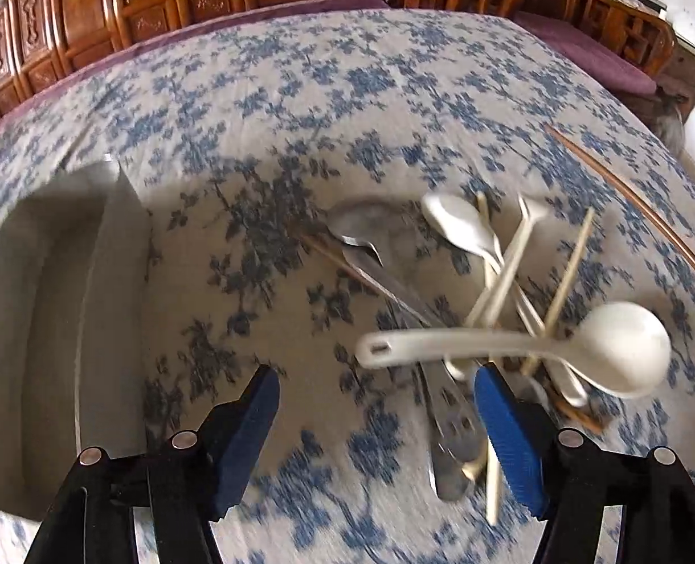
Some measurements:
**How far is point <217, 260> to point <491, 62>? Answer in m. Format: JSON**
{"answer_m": 0.390}

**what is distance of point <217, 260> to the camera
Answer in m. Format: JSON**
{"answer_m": 0.198}

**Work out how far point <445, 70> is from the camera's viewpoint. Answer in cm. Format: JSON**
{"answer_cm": 32.3}

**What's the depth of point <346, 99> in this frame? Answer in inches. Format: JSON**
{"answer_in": 11.2}

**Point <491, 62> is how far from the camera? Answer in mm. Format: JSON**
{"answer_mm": 345}

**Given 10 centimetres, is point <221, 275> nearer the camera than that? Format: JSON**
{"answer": false}

